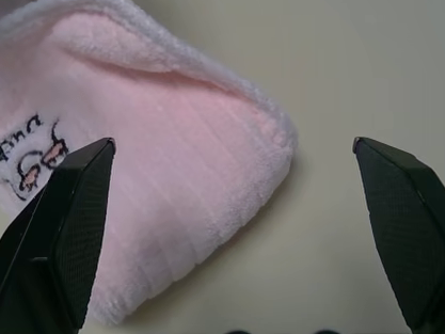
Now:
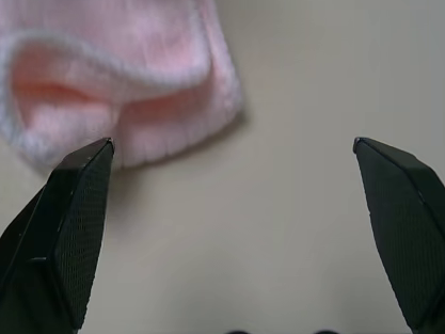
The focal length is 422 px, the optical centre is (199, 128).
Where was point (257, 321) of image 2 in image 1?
[285, 213]
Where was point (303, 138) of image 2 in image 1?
[262, 32]
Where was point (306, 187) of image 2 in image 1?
[283, 74]
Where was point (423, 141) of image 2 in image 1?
out of view
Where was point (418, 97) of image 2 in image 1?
out of view
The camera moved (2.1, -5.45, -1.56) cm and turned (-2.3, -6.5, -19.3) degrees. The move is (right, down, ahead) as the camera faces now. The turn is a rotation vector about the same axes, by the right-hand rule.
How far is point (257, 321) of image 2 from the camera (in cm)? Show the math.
In image 1: (285, 213)
Lens distortion: small
Corrected for the turn = (285, 213) rotated by (2.3, 6.5, 19.3) degrees = (303, 230)
Shift in y = 230 - 321 = -91 px
Pixels from centre = 230 - 128 = 102 px
Depth = (focal length * move down - pixels from centre * move ahead) / shift = (422 * (-5.45) - 102 * (-1.56)) / (-91) = (-2299.9 - (-159.12)) / (-91) = -2140.78 / (-91) = 23.5 cm
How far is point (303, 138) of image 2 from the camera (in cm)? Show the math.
In image 1: (262, 32)
Lens distortion: small
Corrected for the turn = (262, 32) rotated by (2.3, 6.5, 19.3) degrees = (344, 47)
Shift in y = 47 - 138 = -91 px
Pixels from centre = 47 - 128 = -81 px
Depth = (focal length * move down - pixels from centre * move ahead) / shift = (422 * (-5.45) - (-81) * (-1.56)) / (-91) = (-2299.9 - 126.36) / (-91) = -2426.26 / (-91) = 26.7 cm
